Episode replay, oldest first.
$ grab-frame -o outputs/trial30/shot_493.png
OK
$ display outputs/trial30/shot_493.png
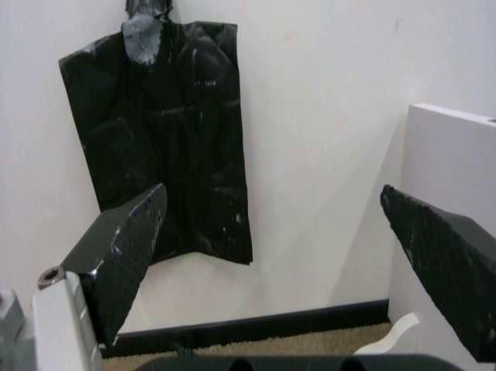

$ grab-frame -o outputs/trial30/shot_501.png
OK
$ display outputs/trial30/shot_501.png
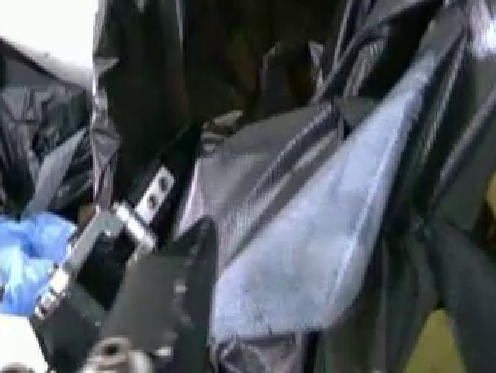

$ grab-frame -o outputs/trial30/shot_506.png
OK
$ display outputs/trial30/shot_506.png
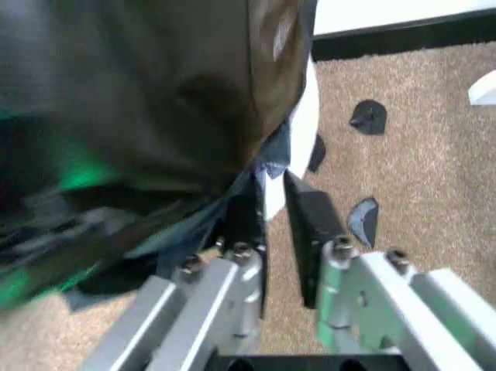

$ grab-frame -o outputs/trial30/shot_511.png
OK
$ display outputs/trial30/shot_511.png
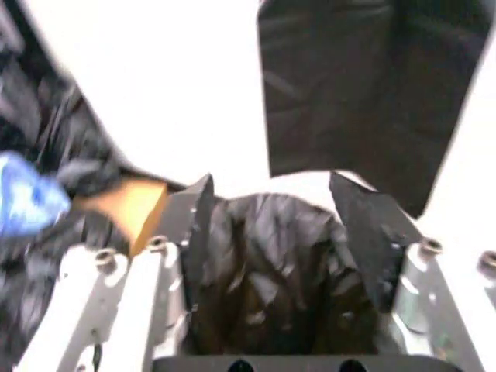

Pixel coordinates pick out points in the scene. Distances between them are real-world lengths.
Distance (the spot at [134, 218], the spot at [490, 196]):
78.4cm
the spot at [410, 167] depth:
40.3cm
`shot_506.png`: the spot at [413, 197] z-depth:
41.9cm
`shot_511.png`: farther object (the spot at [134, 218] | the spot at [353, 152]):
The spot at [134, 218]
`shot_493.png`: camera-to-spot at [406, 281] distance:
55.6cm
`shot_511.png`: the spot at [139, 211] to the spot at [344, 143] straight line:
56.3cm
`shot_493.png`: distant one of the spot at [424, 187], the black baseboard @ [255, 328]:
The black baseboard @ [255, 328]
